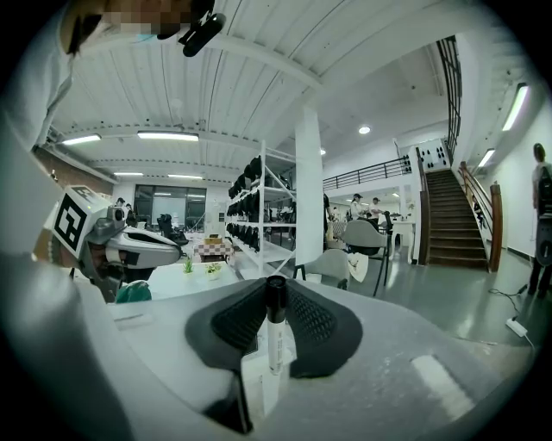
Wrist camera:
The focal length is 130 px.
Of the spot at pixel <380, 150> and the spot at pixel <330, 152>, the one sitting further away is the spot at pixel <330, 152>.
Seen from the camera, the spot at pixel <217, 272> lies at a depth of 0.57 m.
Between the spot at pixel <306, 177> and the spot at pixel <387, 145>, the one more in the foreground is the spot at pixel <306, 177>.
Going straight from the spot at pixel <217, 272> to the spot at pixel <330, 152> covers 7.12 m.
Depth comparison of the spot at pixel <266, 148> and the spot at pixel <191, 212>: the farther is the spot at pixel <191, 212>.
